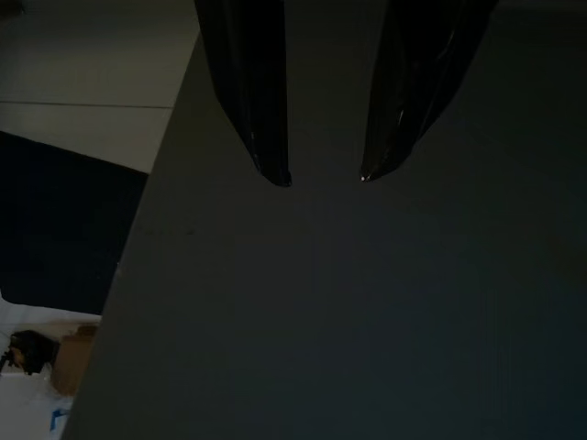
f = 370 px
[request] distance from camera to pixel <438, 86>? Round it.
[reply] approximately 7 centimeters
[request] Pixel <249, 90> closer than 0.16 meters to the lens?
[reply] yes
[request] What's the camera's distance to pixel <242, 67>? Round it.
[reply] approximately 7 centimeters
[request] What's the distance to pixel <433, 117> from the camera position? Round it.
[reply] approximately 8 centimeters
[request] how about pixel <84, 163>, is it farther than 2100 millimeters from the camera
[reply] no
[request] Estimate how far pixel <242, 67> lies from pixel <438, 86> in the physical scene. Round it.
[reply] approximately 4 centimeters
